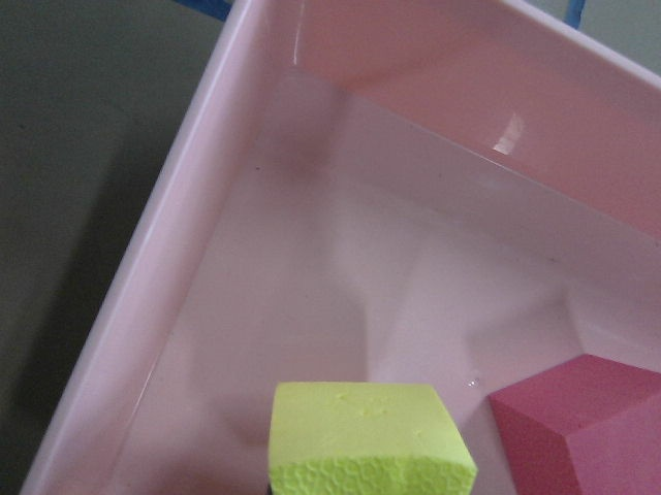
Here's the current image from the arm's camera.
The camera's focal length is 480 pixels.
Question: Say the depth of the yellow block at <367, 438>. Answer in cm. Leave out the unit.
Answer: 15.0

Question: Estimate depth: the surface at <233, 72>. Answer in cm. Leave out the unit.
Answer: 15.3

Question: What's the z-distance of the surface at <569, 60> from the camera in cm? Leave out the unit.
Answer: 16.4

